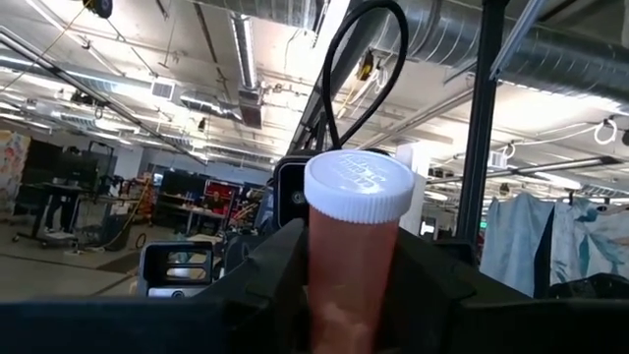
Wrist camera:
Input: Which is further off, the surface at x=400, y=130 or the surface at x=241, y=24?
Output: surface at x=400, y=130
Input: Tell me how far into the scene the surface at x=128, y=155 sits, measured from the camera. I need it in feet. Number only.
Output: 18.6
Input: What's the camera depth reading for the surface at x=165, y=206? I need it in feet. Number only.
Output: 18.6
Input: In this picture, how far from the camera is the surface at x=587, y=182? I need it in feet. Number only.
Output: 16.3
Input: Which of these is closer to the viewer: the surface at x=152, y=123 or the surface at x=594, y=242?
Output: surface at x=594, y=242
